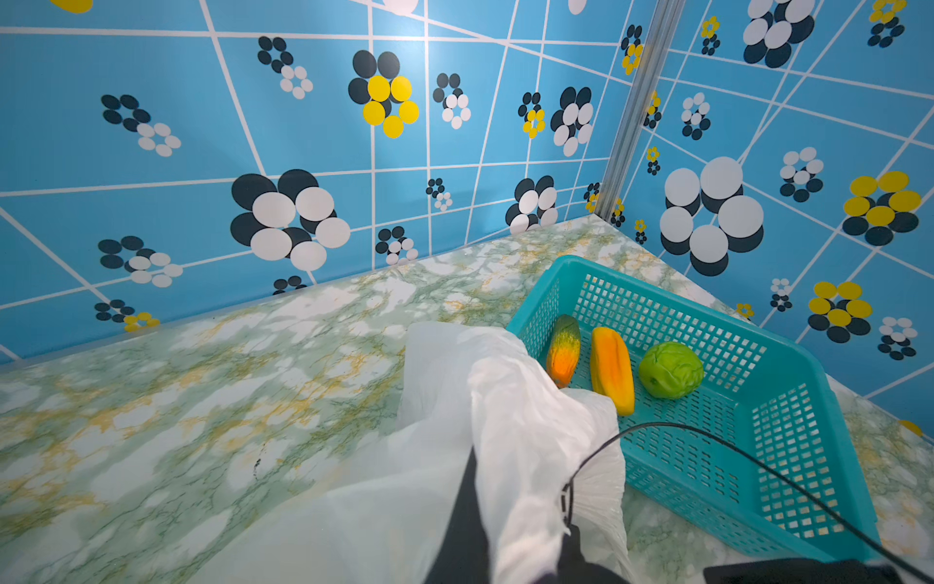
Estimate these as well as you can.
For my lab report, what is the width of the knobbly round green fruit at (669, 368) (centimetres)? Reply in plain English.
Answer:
About 7.7 cm, judging by the image.
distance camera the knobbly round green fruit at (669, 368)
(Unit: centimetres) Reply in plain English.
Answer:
It's roughly 43.2 cm from the lens.
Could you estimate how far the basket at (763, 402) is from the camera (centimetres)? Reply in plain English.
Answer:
I'd say 43.6 cm.
